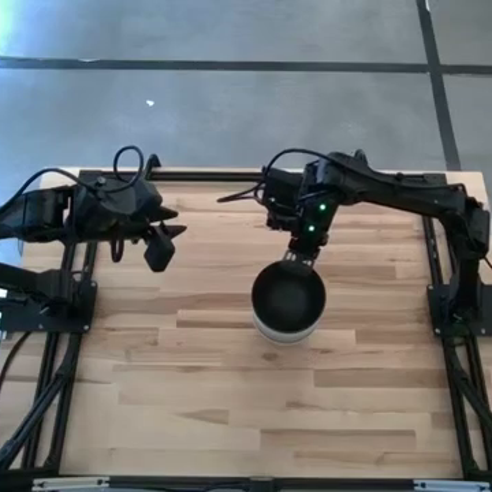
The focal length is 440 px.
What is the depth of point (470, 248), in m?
0.689
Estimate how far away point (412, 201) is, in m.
0.656
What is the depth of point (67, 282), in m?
0.926
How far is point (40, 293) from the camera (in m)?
0.881
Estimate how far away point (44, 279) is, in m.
0.896
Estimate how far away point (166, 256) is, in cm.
72.4
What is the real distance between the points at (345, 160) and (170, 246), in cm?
31.2
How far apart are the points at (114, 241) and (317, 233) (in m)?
0.352
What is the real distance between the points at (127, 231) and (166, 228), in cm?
6.4
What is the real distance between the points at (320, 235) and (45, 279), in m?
0.568
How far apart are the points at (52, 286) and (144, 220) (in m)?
0.303
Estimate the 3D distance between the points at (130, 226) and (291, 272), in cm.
28.9
